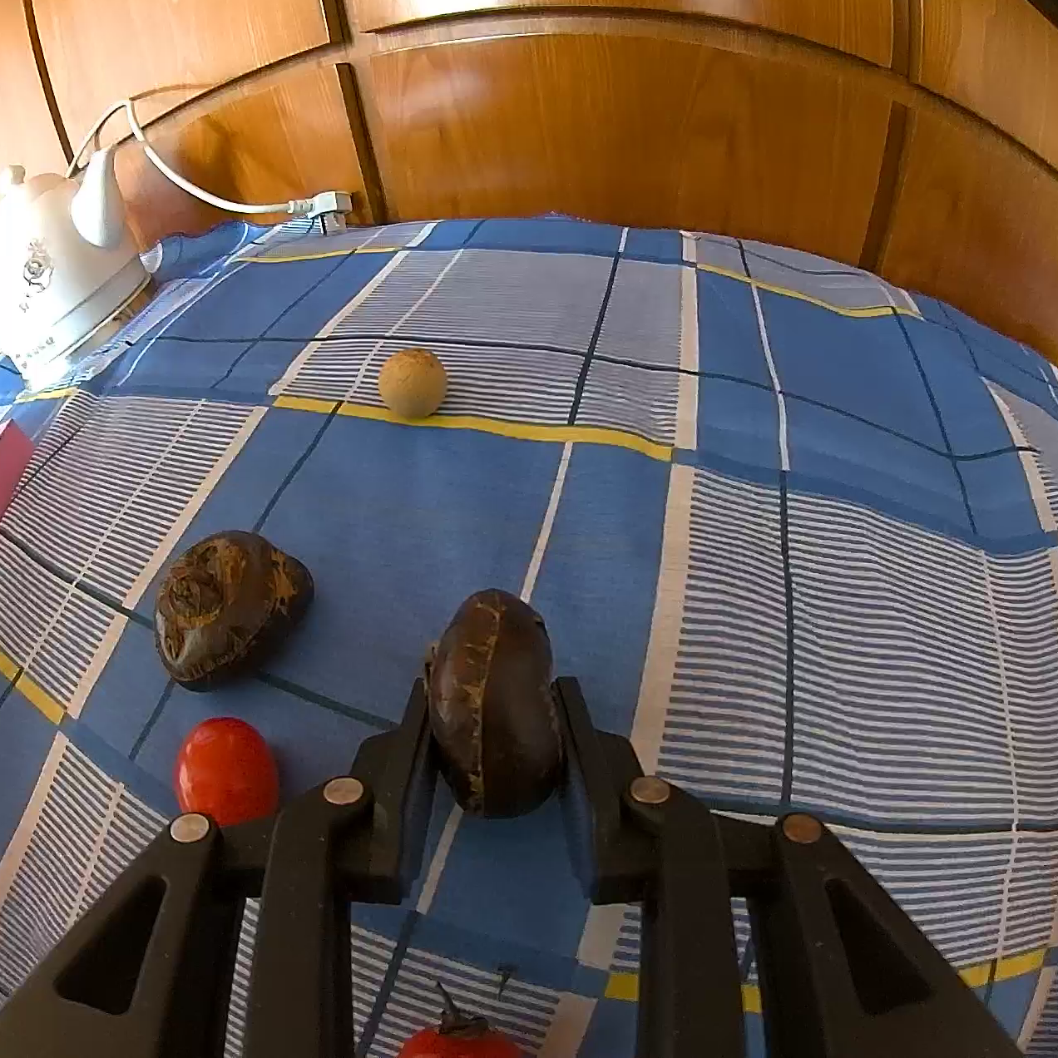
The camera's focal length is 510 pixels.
Should someone behind the camera, looking the same way, grab the blue checked cloth at (x=837, y=560) with their left or right hand if they want to reach across their body? Answer: left
In the camera image, is it false that the dark brown wrinkled fruit at (x=496, y=643) isn't on the red tomato at (x=226, y=768)'s left? Answer: no
Taking horizontal pixel position as a number rising toward the right, does the red tomato at (x=226, y=768) score higher than the dark brown wrinkled fruit at (x=496, y=643)? Answer: no
Turn the image a quarter turn anticlockwise: which of the dark brown wrinkled fruit at (x=496, y=643) or the tan round fruit at (x=412, y=383) is then nearer the right-hand edge? Answer: the dark brown wrinkled fruit
With y measured downward from the top of the image, whose center has the higher y number, the tan round fruit at (x=412, y=383) or the red tomato at (x=226, y=768)? Answer: the red tomato
Of left or right, which half of the picture lacks the part of the blue checked cloth at (x=837, y=560)? Answer: left
